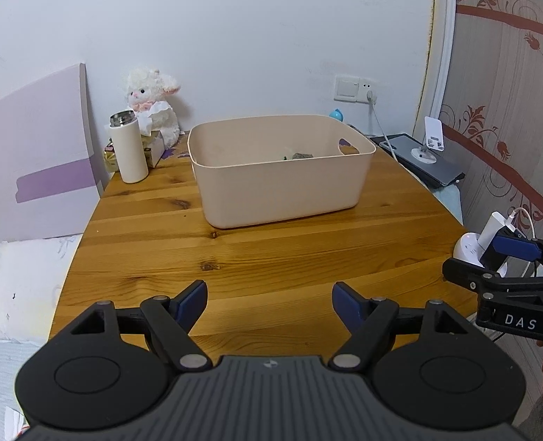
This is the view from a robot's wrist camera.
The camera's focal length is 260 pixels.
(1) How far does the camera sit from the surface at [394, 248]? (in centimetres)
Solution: 37.8
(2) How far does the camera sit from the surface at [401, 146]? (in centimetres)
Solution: 80.7
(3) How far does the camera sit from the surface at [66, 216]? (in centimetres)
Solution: 66.8
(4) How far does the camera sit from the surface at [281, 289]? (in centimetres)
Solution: 31.8
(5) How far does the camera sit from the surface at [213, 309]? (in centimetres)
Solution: 29.1
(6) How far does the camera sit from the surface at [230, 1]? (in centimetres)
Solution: 52.3
